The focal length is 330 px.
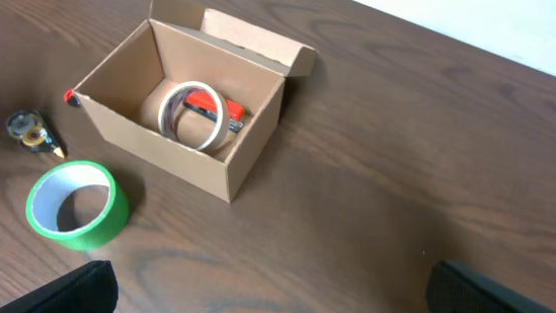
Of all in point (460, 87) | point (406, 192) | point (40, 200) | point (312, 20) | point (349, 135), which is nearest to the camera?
point (40, 200)

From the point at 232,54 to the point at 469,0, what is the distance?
417 millimetres

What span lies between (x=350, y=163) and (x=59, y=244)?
1.201 feet

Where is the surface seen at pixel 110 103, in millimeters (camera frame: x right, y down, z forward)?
(-207, -65, 401)

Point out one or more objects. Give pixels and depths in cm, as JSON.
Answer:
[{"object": "roll", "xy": [189, 112], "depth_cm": 45.9}]

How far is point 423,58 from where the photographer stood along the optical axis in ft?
1.842

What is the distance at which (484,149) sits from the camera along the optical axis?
1.567 ft

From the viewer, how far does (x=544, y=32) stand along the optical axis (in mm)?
530

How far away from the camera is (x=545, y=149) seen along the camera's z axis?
1.599 ft

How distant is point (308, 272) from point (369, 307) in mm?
75

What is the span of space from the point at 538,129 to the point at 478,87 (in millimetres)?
105

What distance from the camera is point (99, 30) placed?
1.724ft

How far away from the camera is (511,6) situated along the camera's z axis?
1.722 ft

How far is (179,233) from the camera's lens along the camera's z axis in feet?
1.236

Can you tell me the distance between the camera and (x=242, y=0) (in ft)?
1.953

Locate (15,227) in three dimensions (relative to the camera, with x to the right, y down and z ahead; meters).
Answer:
(-0.301, 0.081, 0.363)

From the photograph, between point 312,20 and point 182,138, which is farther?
point 312,20

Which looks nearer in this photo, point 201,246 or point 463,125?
point 201,246
